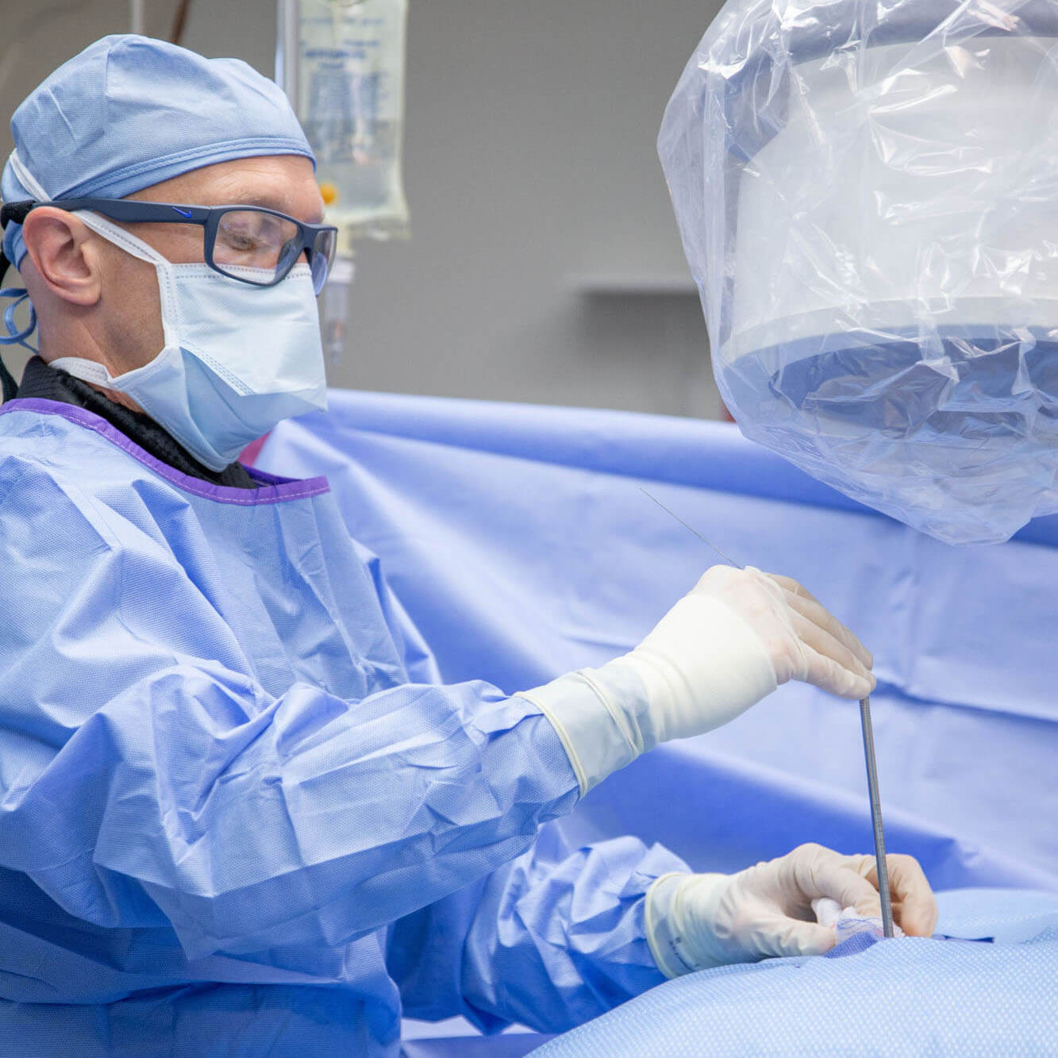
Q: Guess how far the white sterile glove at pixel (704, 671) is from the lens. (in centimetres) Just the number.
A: 95.8
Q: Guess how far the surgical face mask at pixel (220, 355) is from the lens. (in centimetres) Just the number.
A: 110.9
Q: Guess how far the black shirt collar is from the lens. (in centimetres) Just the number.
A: 110.8
